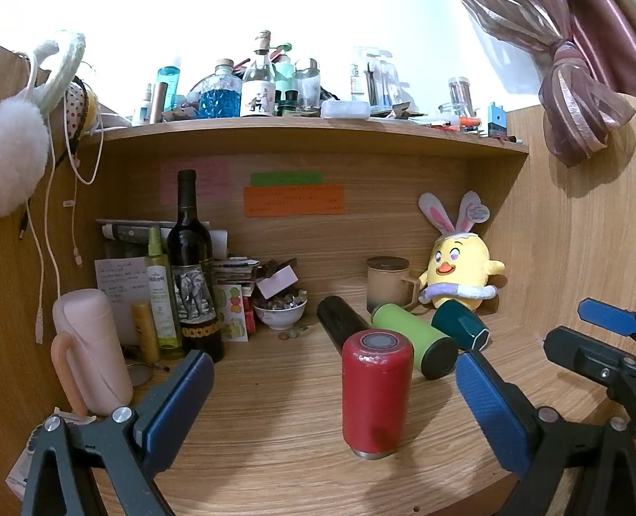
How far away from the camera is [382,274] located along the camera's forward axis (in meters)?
0.567

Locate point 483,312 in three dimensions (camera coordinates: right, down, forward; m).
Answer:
(0.371, 0.121, 0.575)

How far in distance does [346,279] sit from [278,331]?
19.6 centimetres

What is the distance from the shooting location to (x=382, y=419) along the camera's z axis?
21.3cm

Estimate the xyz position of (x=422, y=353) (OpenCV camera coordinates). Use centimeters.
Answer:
(13.7, 12.5, 35.3)

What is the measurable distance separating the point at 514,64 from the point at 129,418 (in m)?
0.807

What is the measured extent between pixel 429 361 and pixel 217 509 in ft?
1.010

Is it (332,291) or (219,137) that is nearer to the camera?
(219,137)

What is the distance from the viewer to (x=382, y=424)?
0.214 m

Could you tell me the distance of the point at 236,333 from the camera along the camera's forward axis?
497 mm

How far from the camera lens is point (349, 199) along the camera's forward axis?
2.006 feet

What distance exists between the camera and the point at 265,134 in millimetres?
394

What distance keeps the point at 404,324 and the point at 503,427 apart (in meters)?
0.372

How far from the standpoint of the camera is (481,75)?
1.843 ft

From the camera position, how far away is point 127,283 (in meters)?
0.395

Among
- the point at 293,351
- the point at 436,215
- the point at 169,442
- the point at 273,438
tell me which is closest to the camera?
the point at 169,442

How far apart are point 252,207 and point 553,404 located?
24.34 inches

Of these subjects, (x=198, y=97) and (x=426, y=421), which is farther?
(x=198, y=97)

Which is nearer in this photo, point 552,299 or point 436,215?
point 552,299

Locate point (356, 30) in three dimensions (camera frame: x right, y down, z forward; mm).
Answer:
(83, -555, 546)

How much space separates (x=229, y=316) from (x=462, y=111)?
0.633 m

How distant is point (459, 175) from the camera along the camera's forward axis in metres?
0.648

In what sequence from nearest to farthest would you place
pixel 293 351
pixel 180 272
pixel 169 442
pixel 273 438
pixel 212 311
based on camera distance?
pixel 169 442, pixel 273 438, pixel 180 272, pixel 212 311, pixel 293 351
